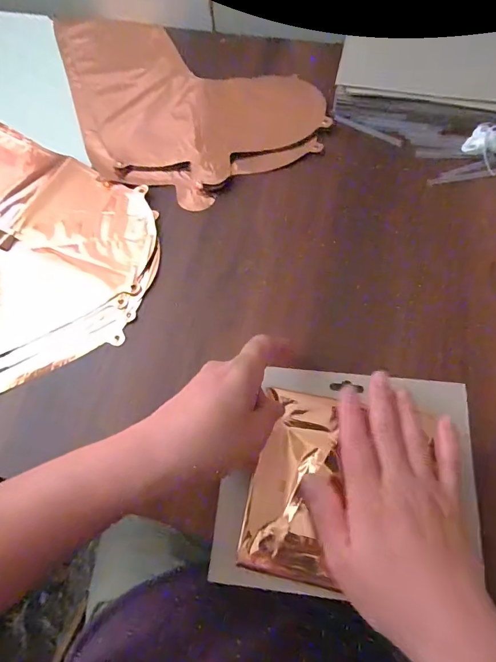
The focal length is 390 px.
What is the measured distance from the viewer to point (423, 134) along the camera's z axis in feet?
1.40

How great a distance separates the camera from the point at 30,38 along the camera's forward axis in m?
0.63

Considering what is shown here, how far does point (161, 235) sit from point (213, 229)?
0.174 ft

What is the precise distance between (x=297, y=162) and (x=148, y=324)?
9.32 inches

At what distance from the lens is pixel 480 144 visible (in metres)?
0.40

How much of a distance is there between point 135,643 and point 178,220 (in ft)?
1.12

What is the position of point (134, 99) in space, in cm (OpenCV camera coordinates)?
(-14.2, -29.0, 49.1)

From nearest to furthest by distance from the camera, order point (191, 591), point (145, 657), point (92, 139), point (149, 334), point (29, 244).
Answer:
point (145, 657), point (191, 591), point (149, 334), point (29, 244), point (92, 139)

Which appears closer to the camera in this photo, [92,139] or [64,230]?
[64,230]

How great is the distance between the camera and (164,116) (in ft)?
1.57

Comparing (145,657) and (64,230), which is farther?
(64,230)

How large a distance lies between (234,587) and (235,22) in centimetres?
69.9

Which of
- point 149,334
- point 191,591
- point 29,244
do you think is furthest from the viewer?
point 29,244

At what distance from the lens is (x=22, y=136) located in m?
0.47

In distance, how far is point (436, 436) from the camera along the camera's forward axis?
28.0 centimetres

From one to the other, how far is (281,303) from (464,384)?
17.1cm

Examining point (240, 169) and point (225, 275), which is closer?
point (225, 275)

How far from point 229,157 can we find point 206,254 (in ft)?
0.40

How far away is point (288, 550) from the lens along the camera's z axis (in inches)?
9.76

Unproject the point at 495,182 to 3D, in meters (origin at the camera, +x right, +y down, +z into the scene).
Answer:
(0.251, -0.150, 0.398)

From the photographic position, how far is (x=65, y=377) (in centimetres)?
34.9

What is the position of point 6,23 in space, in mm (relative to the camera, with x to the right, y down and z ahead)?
(-366, -465, 595)

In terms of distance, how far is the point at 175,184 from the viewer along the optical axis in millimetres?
424
